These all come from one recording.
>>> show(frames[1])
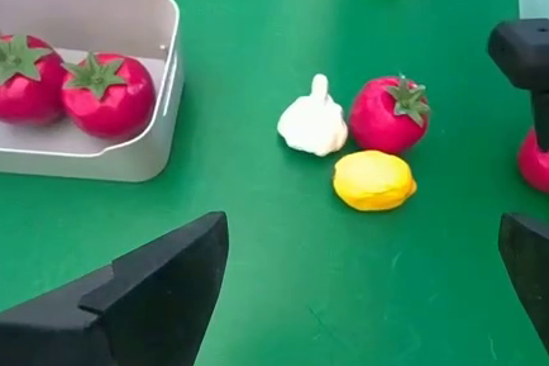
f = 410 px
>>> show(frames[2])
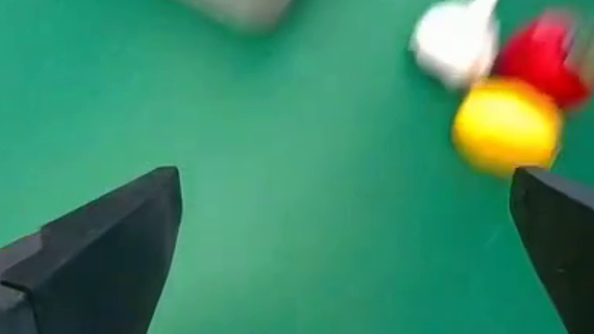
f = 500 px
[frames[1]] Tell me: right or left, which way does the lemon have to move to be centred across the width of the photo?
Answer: Left.
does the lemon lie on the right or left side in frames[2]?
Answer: Right.
